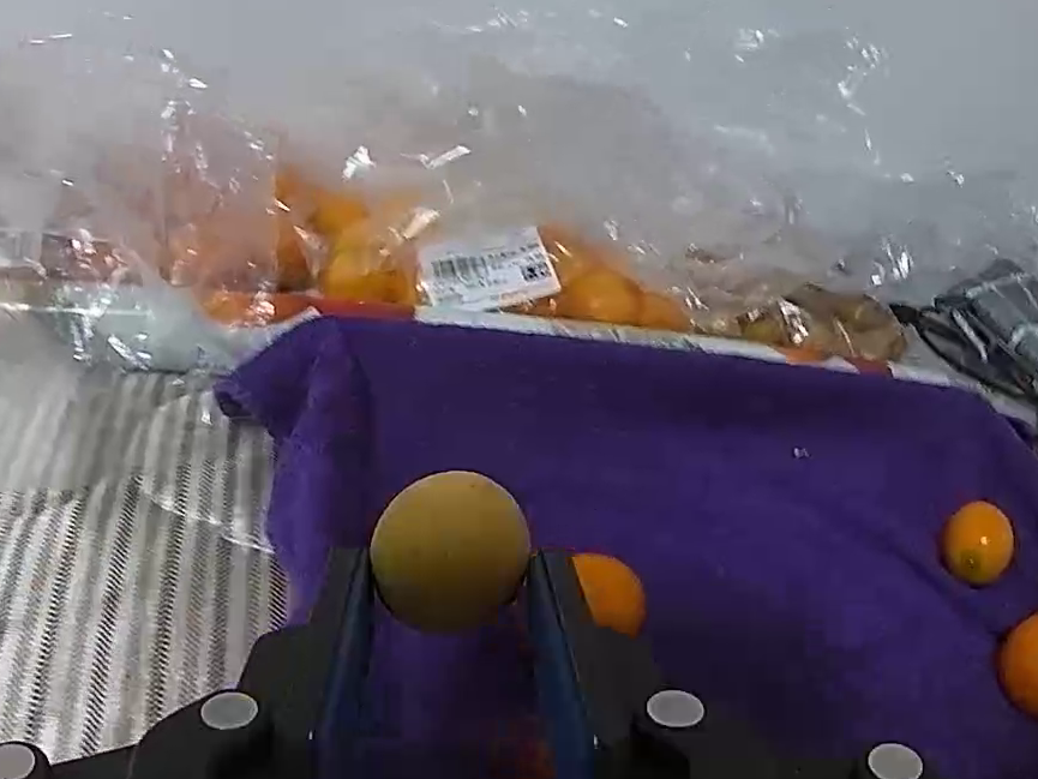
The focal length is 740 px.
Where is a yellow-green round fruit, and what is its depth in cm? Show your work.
Pixel: (451, 552)
Edge pixels: (374, 577), (528, 525)
Apparent size = √((528 - 374)² + (577 - 525)²) = 163 px
Actual size ≈ 2.5 cm
Depth = focal length × actual size / apparent size = 740 × 2.5 / 163 = 11.3 cm
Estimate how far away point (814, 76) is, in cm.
32.4
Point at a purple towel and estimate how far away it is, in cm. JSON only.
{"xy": [725, 486], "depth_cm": 26.4}
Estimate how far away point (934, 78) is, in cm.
40.1
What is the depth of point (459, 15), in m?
0.336
